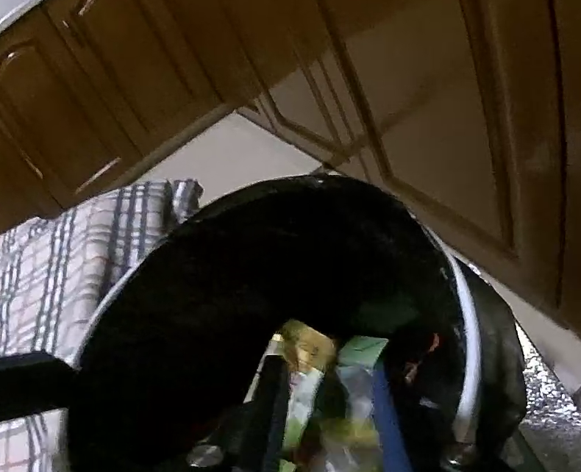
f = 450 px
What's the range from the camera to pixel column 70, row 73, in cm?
130.5
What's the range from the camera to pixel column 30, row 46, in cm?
120.0
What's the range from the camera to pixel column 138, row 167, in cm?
157.3
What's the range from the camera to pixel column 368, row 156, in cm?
82.9
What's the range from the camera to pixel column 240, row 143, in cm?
143.6
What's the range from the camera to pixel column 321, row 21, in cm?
63.2
